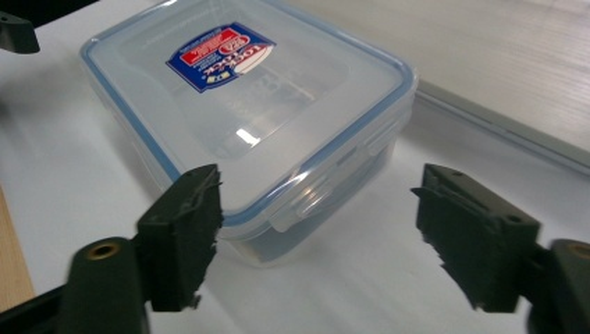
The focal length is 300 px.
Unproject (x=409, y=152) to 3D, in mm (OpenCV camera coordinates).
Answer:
(77, -10, 199)

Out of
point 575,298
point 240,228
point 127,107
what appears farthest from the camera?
point 127,107

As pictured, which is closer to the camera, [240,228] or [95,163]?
[240,228]

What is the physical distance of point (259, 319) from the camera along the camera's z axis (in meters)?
0.16

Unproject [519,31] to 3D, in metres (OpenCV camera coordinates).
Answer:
(0.173, -0.105, 0.230)

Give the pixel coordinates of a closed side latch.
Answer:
(313, 202)

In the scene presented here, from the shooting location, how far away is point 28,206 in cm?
22.0

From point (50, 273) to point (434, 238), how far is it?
22.3cm

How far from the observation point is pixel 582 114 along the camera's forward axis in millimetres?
179

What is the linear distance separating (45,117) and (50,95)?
0.03 metres

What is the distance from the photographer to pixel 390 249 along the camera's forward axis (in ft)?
0.55

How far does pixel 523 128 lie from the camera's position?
18.2 centimetres

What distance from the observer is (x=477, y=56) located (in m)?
0.22

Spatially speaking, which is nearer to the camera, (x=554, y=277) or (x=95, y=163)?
(x=554, y=277)

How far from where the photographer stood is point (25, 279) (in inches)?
7.46

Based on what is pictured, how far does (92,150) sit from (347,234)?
213mm

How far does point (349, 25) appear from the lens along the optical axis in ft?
0.87
